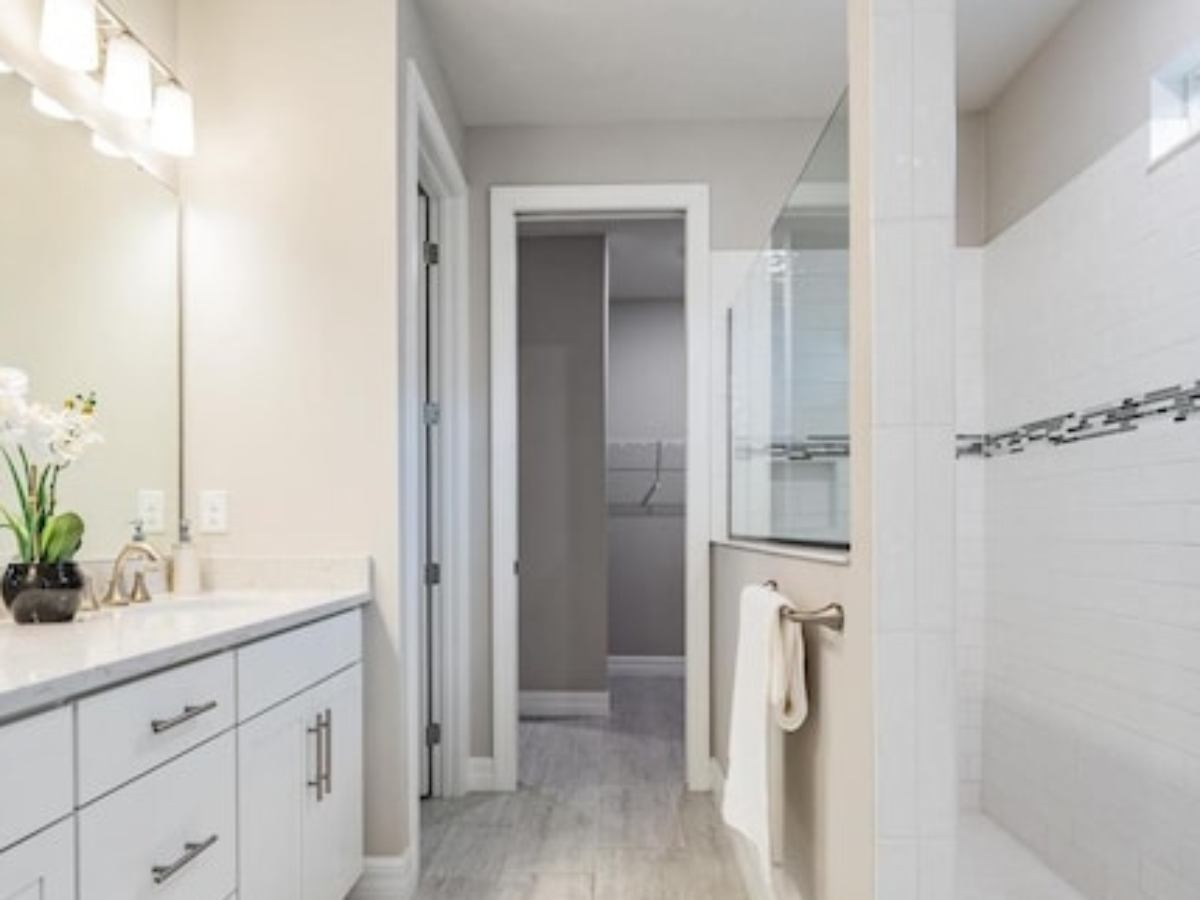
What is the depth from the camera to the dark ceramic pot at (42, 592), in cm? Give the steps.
Edges: (0, 590), (84, 590)
Real size across the view ≈ 15.9 cm
Size in the image = 84 - 0 = 84 px
Focal length ≈ 780 px
Distance from the camera = focal length × real size / size in the image = 780 × 15.9 / 84 = 147.6 cm
